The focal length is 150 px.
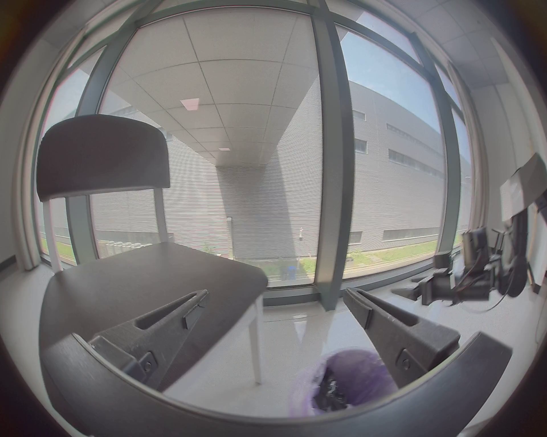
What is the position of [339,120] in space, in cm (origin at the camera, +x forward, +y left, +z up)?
(53.4, -28.3, 42.6)

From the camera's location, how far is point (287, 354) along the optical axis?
0.44 m

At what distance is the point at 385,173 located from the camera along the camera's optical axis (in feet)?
2.47

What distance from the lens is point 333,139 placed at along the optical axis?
59.2 cm

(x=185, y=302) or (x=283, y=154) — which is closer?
(x=185, y=302)

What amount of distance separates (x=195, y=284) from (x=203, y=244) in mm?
532

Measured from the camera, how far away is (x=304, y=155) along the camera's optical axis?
677 mm

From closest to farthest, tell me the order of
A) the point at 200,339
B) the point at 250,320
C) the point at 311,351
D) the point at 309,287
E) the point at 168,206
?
the point at 200,339 → the point at 250,320 → the point at 311,351 → the point at 168,206 → the point at 309,287

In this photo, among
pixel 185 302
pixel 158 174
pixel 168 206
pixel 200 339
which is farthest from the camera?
pixel 168 206

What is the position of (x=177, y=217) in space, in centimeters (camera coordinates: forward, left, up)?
(63.4, 46.4, 0.8)

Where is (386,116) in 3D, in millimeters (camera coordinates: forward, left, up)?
(690, -731, 668)

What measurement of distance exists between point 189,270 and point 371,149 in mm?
993

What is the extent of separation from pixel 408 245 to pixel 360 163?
2.557 ft

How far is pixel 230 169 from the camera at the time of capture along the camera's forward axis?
25.14 inches

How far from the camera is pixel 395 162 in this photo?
75.1 cm

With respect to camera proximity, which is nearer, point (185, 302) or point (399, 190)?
point (185, 302)

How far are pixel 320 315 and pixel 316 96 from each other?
112.9 cm

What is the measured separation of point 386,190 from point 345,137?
0.49m

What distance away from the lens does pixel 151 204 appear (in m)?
0.59

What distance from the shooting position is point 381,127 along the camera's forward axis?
699 millimetres

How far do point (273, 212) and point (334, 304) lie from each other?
558 millimetres

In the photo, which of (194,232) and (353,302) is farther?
(194,232)

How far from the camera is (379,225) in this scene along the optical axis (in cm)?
79.9
